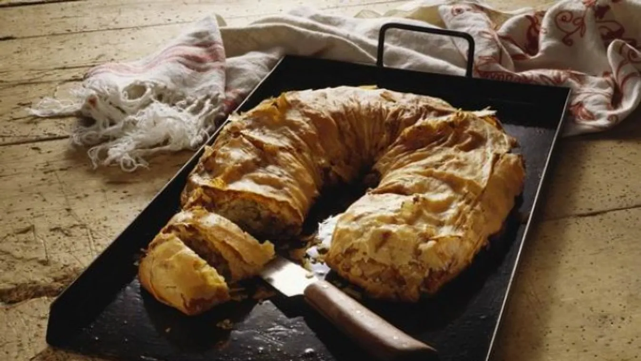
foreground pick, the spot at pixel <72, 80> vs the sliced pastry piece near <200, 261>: sliced pastry piece near <200, 261>
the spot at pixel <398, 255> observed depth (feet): 3.8
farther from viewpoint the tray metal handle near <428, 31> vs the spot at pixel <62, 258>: tray metal handle near <428, 31>
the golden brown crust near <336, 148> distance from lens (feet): 4.3
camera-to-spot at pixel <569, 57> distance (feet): 5.1
